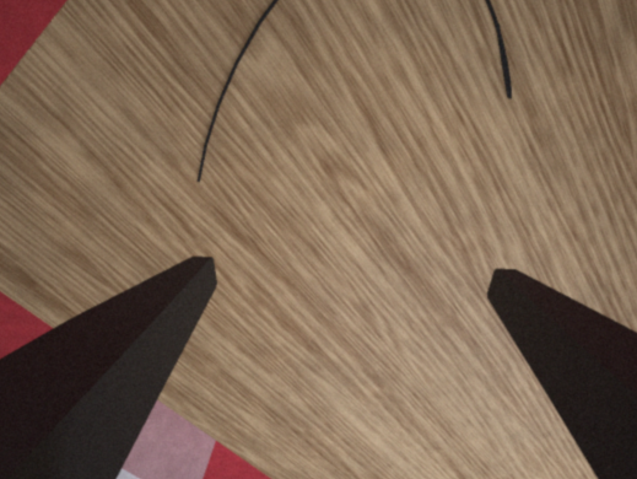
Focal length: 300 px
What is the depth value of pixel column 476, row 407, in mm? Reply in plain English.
Pixel column 476, row 407 sits 455 mm from the camera.

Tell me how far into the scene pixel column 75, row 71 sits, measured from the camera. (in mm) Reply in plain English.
The estimated depth of pixel column 75, row 71 from the camera is 272 mm.

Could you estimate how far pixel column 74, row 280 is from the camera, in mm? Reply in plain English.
From the viewpoint of this photo, pixel column 74, row 280 is 384 mm away.

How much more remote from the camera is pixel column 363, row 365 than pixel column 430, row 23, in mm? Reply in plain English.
The extra depth of pixel column 363, row 365 over pixel column 430, row 23 is 190 mm.

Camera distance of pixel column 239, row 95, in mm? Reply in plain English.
Measured from the camera, pixel column 239, row 95 is 272 mm away.

